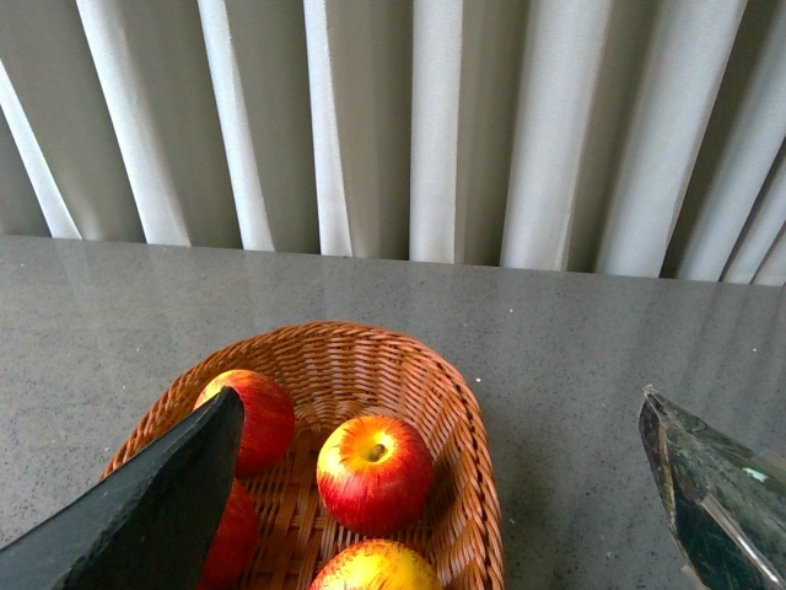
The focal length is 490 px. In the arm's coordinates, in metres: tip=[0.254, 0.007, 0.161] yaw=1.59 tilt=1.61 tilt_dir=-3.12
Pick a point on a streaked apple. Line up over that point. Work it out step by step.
Streaked apple: pixel (375, 564)
Where the gripper would land: below the image
Offset right in the image ~ -0.013 m
Offset up in the image ~ 0.064 m
Image right, in the arm's axes = (cos(yaw), sin(yaw)) = (cos(1.59), sin(1.59)) = (-0.019, 1.000)
Image up, in the arm's axes = (-sin(yaw), cos(yaw)) = (-1.000, -0.019)
Move = offset right * image right + offset up * image up = -0.013 * (-0.019, 1.000) + 0.064 * (-1.000, -0.019) = (-0.064, -0.014) m
Target = tip + move = (0.254, 0.007) + (-0.064, -0.014) = (0.190, -0.007) m
Distance to move = sqrt((-0.064)**2 + (-0.014)**2) = 0.066 m
Already lined up (within 0.02 m)? 0.066 >= 0.02, so no
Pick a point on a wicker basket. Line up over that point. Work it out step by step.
Wicker basket: pixel (342, 369)
Where the gripper would land: below the image
Offset right in the image ~ -0.048 m
Offset up in the image ~ 0.276 m
Image right, in the arm's axes = (cos(yaw), sin(yaw)) = (cos(1.59), sin(1.59)) = (-0.019, 1.000)
Image up, in the arm's axes = (-sin(yaw), cos(yaw)) = (-1.000, -0.019)
Move = offset right * image right + offset up * image up = -0.048 * (-0.019, 1.000) + 0.276 * (-1.000, -0.019) = (-0.275, -0.053) m
Target = tip + move = (0.254, 0.007) + (-0.275, -0.053) = (-0.021, -0.046) m
Distance to move = sqrt((-0.275)**2 + (-0.053)**2) = 0.280 m
Already lined up (within 0.02 m)? 0.280 >= 0.02, so no
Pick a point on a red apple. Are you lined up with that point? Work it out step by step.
Red apple: pixel (375, 466)
Where the gripper would land: below the image
Offset right in the image ~ -0.015 m
Offset up in the image ~ 0.130 m
Image right, in the arm's axes = (cos(yaw), sin(yaw)) = (cos(1.59), sin(1.59)) = (-0.019, 1.000)
Image up, in the arm's axes = (-sin(yaw), cos(yaw)) = (-1.000, -0.019)
Move = offset right * image right + offset up * image up = -0.015 * (-0.019, 1.000) + 0.130 * (-1.000, -0.019) = (-0.130, -0.017) m
Target = tip + move = (0.254, 0.007) + (-0.130, -0.017) = (0.124, -0.010) m
Distance to move = sqrt((-0.130)**2 + (-0.017)**2) = 0.131 m
Lined up (within 0.02 m)? 0.131 >= 0.02, so no
